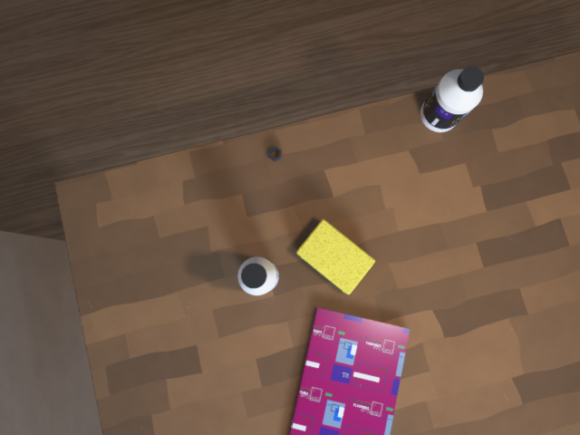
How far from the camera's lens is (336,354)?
0.659 metres

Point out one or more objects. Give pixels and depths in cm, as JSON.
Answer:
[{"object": "bottle", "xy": [257, 275], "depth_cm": 53.2}, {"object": "sponge", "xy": [335, 256], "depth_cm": 65.4}]

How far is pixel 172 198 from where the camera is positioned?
2.311 ft

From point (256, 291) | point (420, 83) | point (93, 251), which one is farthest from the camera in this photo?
point (420, 83)

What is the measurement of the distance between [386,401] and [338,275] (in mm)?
193

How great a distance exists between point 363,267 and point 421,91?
303 millimetres

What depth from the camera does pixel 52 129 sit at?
1.703 m

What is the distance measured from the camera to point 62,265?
3.843ft

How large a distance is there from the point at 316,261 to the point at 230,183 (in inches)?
7.22

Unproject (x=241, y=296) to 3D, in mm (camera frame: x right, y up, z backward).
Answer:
(-73, -120, -684)

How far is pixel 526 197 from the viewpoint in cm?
70.1

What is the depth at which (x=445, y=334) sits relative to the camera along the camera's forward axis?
67.5 cm

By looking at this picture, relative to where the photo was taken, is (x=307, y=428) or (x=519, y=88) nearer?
(x=307, y=428)

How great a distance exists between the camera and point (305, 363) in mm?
659

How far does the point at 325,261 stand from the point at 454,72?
0.315 metres

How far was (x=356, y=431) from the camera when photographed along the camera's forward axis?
0.645 metres

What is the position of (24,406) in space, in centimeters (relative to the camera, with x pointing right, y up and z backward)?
(-51.9, -36.9, -88.4)

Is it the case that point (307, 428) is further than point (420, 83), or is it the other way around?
point (420, 83)
